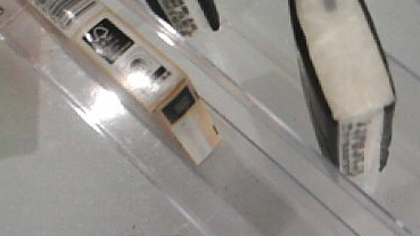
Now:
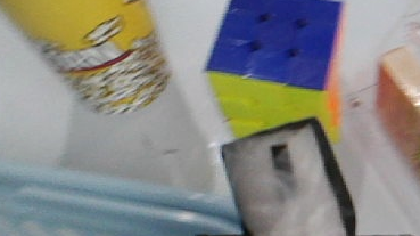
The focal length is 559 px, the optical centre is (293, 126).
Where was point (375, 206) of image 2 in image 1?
[58, 128]
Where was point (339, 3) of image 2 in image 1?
out of view
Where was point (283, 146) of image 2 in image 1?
moved
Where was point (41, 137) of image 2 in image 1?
out of view
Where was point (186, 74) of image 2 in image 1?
out of view
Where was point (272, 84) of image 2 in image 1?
out of view
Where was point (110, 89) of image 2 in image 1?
out of view
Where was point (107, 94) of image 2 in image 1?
out of view
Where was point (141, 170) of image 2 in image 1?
out of view
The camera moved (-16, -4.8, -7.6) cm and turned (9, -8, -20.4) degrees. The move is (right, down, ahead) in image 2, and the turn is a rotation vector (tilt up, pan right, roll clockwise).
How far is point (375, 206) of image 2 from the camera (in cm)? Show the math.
Same point in image 1: (58, 128)
Lens distortion: small
Corrected for the turn = (58, 128) rotated by (-9, 8, 20.4) degrees = (142, 147)
Disparity in x = 142 - 375 = -233 px
Pixels from centre = 142 - 293 = -151 px
Depth = (focal length * move right - pixels from centre * move ahead) / disparity = (559 * (-16) - (-151) * (-7.6)) / (-233) = (-8944 - 1147.6) / (-233) = -10091.6 / (-233) = 43.3 cm
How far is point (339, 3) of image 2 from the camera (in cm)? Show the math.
Same point in image 1: out of view, so can't triangulate
Estimated depth: about 42.3 cm
